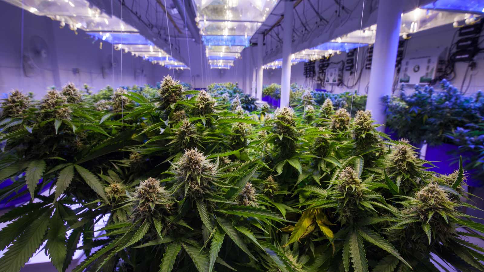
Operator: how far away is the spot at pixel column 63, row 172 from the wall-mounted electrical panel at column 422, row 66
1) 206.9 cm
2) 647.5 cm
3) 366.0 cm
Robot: 3) 366.0 cm
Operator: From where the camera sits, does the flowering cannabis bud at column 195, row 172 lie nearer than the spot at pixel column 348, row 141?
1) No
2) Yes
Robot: 2) Yes
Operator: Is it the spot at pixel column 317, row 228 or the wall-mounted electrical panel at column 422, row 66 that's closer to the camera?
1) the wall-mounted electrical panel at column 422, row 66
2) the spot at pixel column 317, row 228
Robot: 2) the spot at pixel column 317, row 228
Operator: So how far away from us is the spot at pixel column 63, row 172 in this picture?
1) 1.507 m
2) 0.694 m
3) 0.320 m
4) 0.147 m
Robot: 2) 0.694 m
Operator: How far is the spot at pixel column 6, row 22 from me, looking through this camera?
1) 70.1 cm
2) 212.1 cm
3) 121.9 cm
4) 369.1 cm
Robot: 3) 121.9 cm
